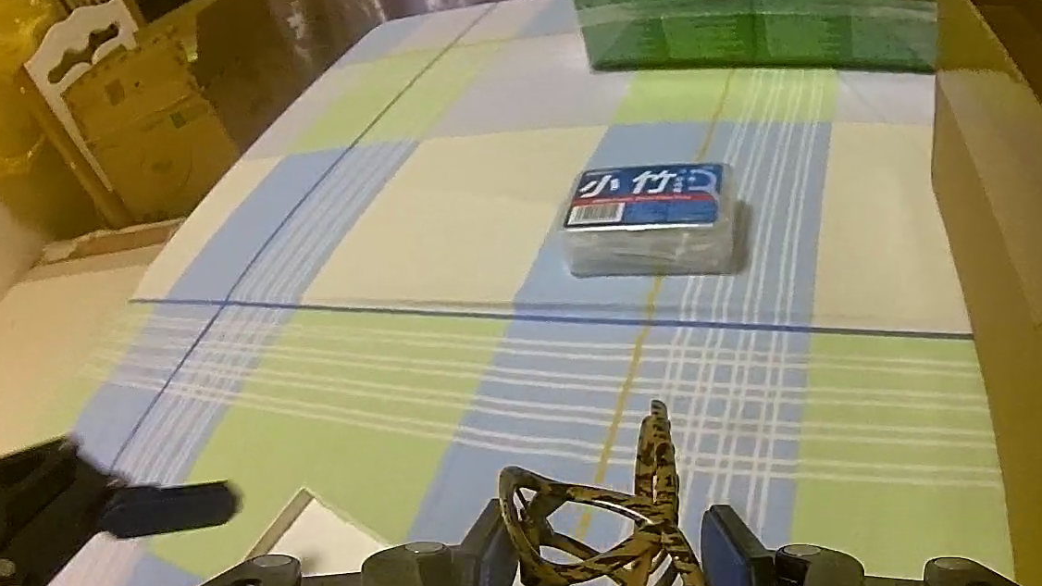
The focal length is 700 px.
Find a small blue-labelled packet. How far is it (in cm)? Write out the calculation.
Position in the image: (636, 220)
Opposite edges: (561, 221), (734, 217)
Span in pixels = √((734 − 561)² + (221 − 217)²) = 173 px
Real span ≈ 8.3 cm
Depth = focal length × real span ÷ span in pixels = 700 × 8.3 ÷ 173 = 33.6 cm
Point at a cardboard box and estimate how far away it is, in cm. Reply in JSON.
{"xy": [821, 7], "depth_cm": 40.5}
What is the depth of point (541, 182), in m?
0.41
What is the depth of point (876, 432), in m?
0.25
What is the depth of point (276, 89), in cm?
114.7
